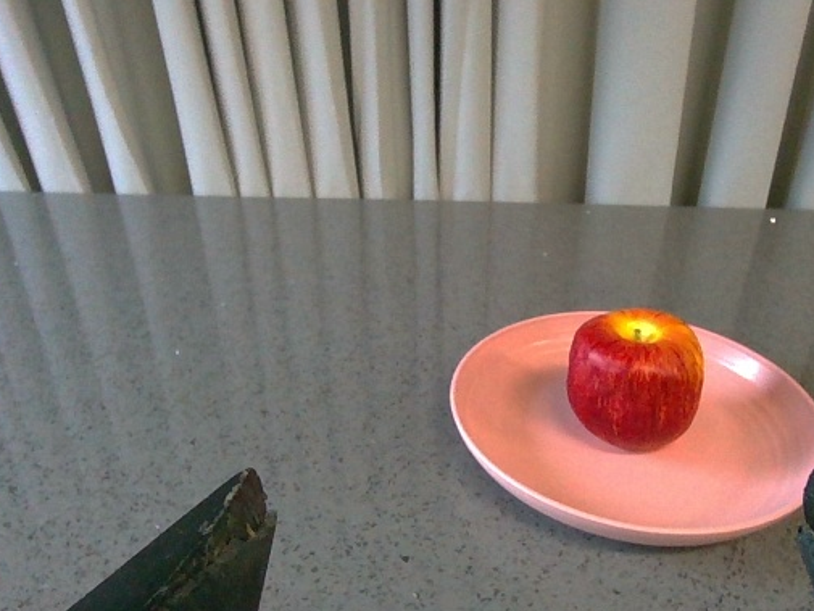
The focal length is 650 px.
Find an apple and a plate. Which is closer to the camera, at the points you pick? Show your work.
Apple: at (635, 378), depth ≈ 30.2 cm
Plate: at (514, 431), depth ≈ 35.2 cm
Depths: 30.2 < 35.2
Closer to the camera: apple
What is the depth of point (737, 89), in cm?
67.1
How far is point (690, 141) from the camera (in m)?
0.721
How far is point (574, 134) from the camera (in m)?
0.720
